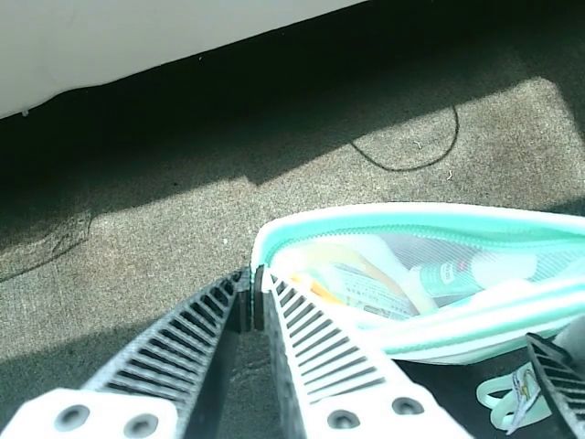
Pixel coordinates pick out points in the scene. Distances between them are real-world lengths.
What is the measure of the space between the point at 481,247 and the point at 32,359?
0.804 ft

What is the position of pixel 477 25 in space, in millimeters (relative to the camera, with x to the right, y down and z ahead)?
(108, -104, 232)

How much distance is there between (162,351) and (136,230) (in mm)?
161

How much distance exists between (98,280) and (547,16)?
0.296m

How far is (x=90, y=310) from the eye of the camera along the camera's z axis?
9.54 inches

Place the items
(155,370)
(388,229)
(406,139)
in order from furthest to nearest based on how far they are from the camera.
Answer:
(406,139)
(388,229)
(155,370)

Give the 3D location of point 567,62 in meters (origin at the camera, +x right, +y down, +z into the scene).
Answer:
(0.159, -0.084, 0.232)

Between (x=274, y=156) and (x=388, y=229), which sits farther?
(x=274, y=156)

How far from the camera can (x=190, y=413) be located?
0.253 feet

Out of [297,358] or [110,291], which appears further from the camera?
[110,291]

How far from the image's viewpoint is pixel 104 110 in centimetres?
24.0

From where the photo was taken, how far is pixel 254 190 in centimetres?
24.0

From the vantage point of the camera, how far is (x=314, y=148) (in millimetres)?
238

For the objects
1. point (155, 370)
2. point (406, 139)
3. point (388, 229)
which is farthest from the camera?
point (406, 139)

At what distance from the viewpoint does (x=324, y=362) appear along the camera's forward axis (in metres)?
0.092

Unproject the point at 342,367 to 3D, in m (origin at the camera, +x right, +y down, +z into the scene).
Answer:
(0.013, 0.033, 0.089)

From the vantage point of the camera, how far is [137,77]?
239mm

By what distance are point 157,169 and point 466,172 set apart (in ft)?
0.580

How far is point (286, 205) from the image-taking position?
240 mm

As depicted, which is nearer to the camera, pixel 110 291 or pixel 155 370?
pixel 155 370

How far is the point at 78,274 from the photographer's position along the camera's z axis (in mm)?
243

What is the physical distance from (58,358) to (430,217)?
0.714 ft

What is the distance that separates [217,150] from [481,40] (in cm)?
16.0
